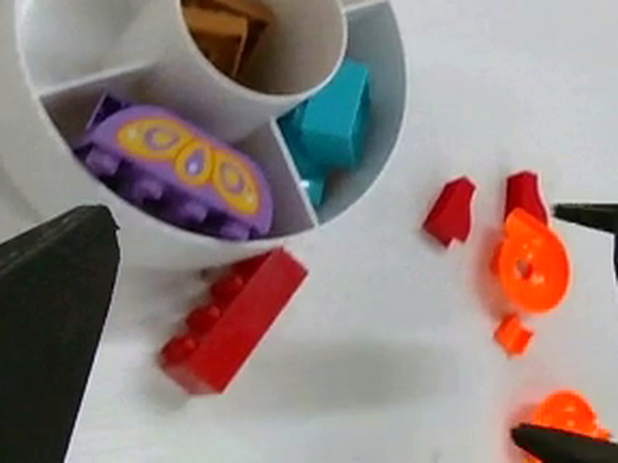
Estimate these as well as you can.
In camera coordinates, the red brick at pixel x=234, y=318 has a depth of 345 mm.
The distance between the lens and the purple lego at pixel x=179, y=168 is 261 mm.
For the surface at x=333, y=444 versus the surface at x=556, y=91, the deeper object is the surface at x=556, y=91.
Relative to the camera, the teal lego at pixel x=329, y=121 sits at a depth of 312 mm.
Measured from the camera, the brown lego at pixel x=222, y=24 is 293 mm away.
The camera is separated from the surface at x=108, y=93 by 278 mm.
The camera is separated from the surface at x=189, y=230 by 285 mm.
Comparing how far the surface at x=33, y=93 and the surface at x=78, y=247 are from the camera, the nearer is the surface at x=78, y=247.
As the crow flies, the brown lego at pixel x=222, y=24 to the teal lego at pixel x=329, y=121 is 53 mm.
